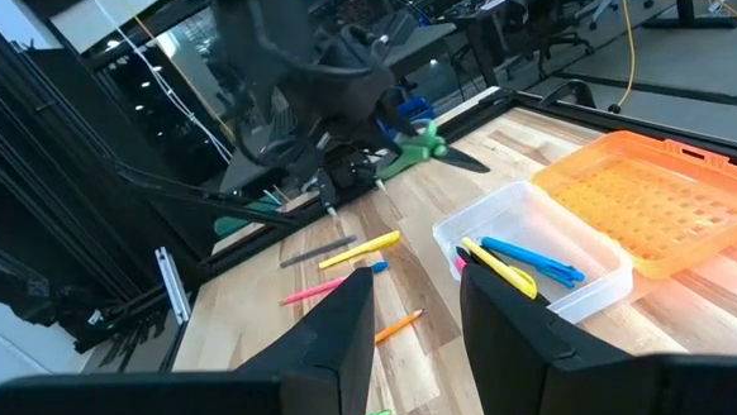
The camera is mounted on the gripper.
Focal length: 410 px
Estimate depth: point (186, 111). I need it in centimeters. Looks like 333 cm.
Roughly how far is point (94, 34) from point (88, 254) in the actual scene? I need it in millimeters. approx 1676 mm
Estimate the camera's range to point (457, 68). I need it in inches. About 136 in from the camera.
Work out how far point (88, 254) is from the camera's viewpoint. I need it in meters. That's 2.61 m.
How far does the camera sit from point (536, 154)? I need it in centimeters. The camera is 61 cm from point (536, 154).
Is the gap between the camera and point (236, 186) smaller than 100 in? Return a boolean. true
